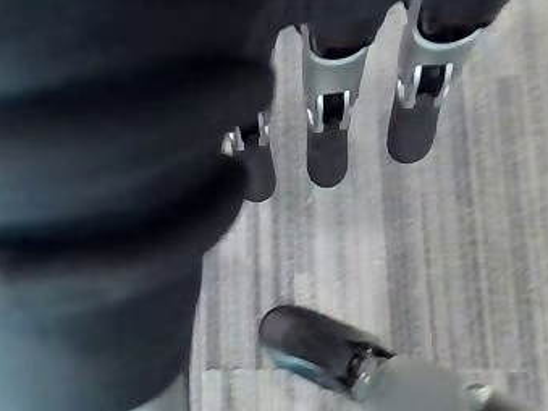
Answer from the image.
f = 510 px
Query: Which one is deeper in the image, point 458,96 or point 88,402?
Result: point 458,96
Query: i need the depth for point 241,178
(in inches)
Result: 3.2 inches
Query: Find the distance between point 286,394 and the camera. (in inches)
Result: 22.5 inches
